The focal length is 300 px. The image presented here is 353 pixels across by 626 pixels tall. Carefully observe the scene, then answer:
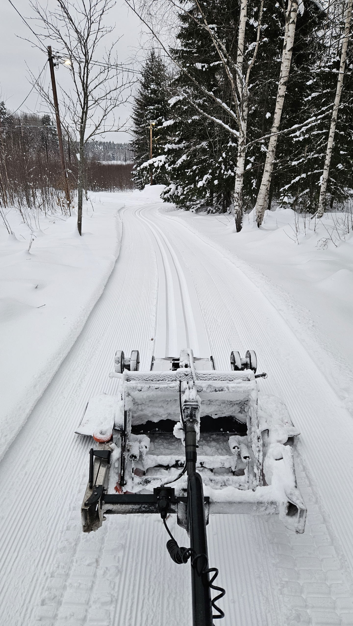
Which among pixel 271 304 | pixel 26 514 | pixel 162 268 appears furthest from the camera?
pixel 162 268

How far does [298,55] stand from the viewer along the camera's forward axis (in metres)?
10.7

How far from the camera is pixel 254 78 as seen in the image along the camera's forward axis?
35.4ft

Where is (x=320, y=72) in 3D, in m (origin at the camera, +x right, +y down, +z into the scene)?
(4.15, -6.98, 8.78)

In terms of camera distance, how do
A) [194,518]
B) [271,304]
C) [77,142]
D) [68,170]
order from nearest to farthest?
[194,518]
[271,304]
[77,142]
[68,170]

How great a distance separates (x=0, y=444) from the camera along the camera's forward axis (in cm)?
232

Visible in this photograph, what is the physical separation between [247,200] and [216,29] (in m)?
7.72

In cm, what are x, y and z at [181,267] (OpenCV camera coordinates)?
(10, -96, 641)

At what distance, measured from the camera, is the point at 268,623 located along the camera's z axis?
1.45 m

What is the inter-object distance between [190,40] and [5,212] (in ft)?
32.8

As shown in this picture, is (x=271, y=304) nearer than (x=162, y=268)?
Yes

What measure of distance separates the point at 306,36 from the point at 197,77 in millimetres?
4754

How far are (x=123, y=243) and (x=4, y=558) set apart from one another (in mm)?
7490

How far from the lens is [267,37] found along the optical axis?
33.5ft

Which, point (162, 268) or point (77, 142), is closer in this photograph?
point (162, 268)

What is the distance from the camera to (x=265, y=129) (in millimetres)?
12258

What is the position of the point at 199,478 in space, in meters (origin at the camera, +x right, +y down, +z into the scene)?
(0.10, 0.70, 1.28)

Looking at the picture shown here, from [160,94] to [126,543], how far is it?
13.4 meters

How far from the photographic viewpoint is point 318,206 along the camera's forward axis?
10867 mm

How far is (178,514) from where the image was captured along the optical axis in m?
1.44

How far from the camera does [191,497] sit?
47.4 inches

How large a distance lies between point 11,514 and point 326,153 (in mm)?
12698

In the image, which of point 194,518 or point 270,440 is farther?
point 270,440
